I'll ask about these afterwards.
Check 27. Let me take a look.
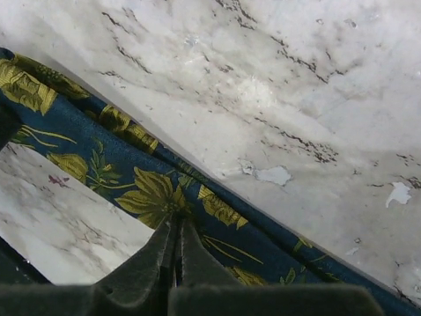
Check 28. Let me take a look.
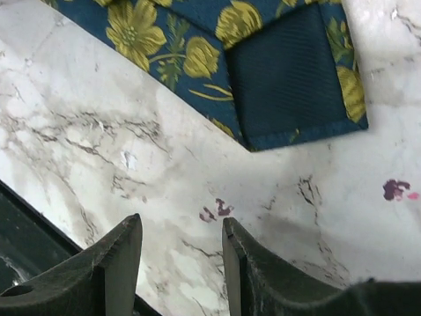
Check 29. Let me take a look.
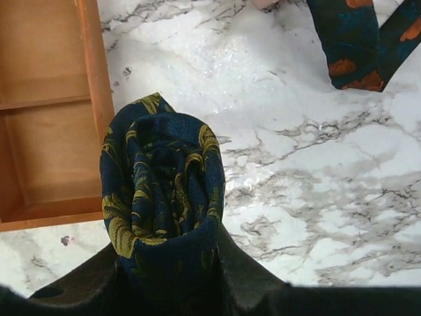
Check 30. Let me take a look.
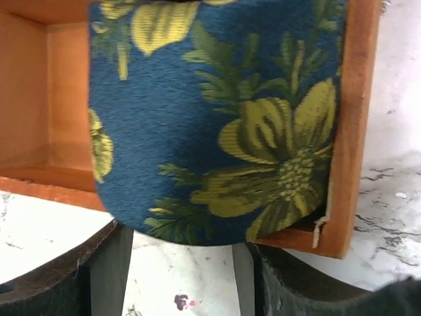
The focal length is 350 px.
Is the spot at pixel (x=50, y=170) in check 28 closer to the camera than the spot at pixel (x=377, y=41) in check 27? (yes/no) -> No.
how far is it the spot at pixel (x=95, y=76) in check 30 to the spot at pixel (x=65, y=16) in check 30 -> About 11.3cm.
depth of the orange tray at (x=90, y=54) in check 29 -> About 22.8cm.
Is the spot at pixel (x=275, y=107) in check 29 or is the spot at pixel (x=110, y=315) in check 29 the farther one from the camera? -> The spot at pixel (x=275, y=107) in check 29.
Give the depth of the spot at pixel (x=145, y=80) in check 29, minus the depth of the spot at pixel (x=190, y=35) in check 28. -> 12.0cm.
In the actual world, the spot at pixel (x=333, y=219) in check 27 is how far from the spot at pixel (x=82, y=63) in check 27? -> About 11.9cm.
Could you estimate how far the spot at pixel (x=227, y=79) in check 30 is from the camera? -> About 7.4cm.
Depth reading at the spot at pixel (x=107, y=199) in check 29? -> About 11.1cm.
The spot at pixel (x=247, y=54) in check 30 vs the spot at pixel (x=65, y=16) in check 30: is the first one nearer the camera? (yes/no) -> Yes.
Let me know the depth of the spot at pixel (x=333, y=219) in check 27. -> About 12.7cm.
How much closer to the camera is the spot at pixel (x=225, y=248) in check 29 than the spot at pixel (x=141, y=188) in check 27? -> 3.7cm.
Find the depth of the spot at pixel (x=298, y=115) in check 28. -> About 14.3cm.
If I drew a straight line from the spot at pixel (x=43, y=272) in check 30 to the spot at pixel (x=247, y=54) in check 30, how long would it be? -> About 7.2cm.
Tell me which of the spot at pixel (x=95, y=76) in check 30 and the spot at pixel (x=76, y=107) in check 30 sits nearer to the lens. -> The spot at pixel (x=95, y=76) in check 30.
